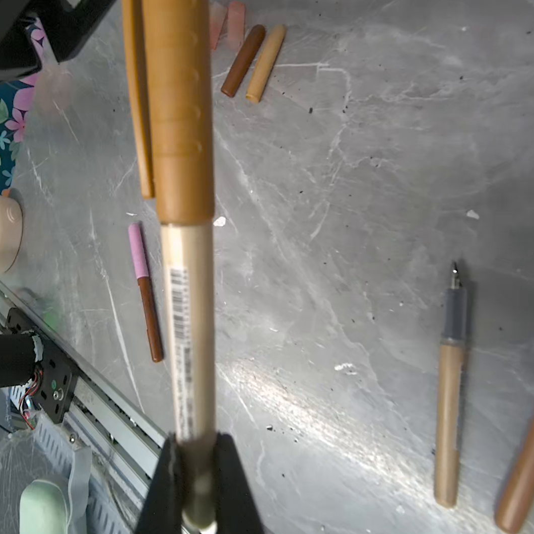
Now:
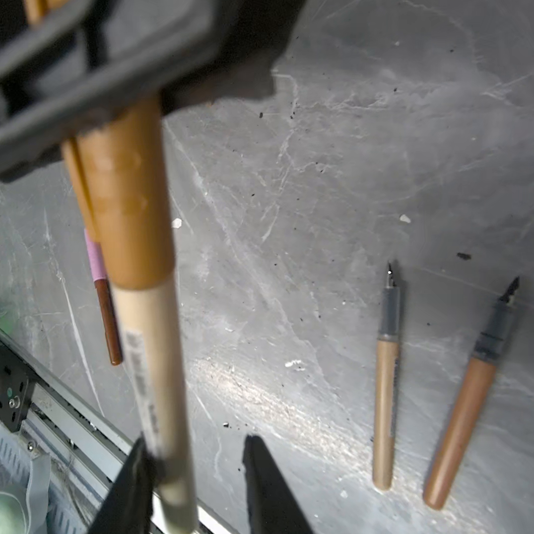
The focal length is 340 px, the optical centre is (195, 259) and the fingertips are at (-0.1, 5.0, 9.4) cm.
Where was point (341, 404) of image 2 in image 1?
[397, 412]
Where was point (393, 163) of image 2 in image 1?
[459, 155]
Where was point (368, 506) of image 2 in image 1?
[428, 525]
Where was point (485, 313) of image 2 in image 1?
out of view
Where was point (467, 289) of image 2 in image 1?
out of view
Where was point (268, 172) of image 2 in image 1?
[317, 168]
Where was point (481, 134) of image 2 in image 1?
out of view
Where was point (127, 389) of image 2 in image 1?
[167, 386]
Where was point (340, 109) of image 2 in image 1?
[398, 100]
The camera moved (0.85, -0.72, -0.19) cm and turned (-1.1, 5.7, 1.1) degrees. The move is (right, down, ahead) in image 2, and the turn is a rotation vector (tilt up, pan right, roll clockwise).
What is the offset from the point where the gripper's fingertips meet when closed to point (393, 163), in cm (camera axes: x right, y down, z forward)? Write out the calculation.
Match in image 1: (459, 155)
Lens distortion: small
Corrected for the turn = (459, 155) rotated by (1.1, -5.7, -1.1) degrees = (408, 151)
Shift in x = 408 − 393 = 15 px
Pixels from centre = 408 − 195 = 213 px
Depth = (focal length × move right − pixels from centre × move ahead) ÷ shift = (340 × 0.85 − 213 × (-0.19)) ÷ 15 = (289 − (-40.47)) ÷ 15 = 329.47 ÷ 15 = 22.0 cm
Right of the camera ≈ 12.8 cm
Down from the camera ≈ -5.8 cm
From the fingertips = (right, down, depth) − fingertips = (12.8, -5.8, 22.0) − (-0.1, 5.0, 9.4) = (12.9, -10.8, 12.6) cm
If I closed now, would that point be between the fingertips? no
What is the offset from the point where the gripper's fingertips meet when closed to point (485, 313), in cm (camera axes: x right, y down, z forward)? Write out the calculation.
Match in image 1: out of view, so can't triangulate
Depth by eye ≈ 18.4 cm
Right of the camera ≈ 15.7 cm
Down from the camera ≈ 2.7 cm
From the fingertips = (right, down, depth) − fingertips = (15.7, 2.7, 18.4) − (-0.1, 5.0, 9.4) = (15.8, -2.3, 9.0) cm
If I closed now, would that point be between the fingertips? no
